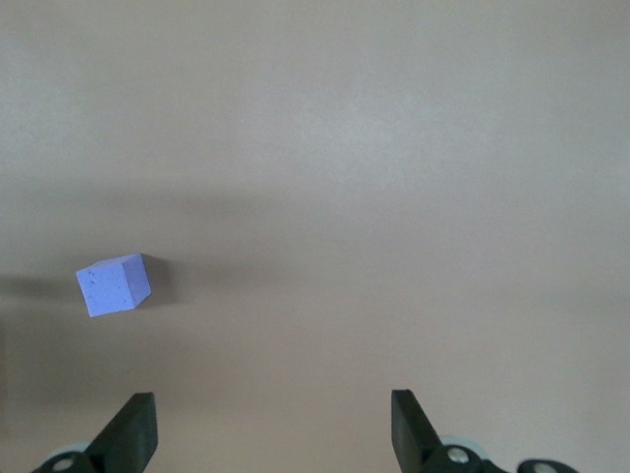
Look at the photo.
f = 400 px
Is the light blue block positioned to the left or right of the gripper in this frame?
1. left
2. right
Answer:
1.
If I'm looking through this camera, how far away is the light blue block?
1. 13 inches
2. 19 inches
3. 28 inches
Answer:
2.
